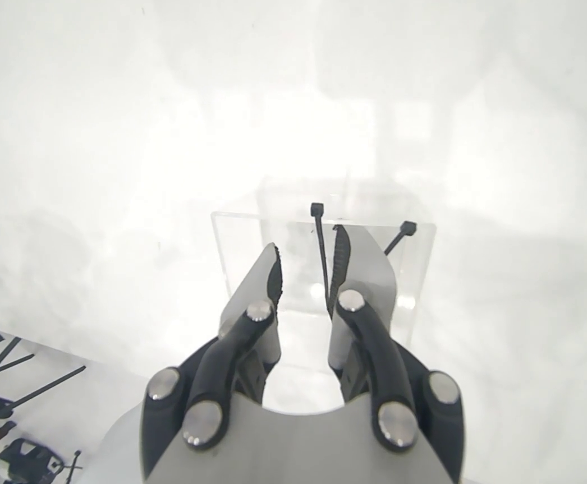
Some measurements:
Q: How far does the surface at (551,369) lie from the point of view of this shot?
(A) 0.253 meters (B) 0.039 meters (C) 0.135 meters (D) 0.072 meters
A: (C)
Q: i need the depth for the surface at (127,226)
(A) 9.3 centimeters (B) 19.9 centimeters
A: (B)
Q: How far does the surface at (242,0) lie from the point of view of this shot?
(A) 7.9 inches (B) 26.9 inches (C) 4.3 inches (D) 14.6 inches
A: (C)
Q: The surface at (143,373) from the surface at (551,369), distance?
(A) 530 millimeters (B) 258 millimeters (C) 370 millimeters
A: (C)
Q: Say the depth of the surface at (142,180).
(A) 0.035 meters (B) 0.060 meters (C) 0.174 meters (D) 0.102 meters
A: (C)
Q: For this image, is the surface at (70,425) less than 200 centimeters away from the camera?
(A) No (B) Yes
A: (A)
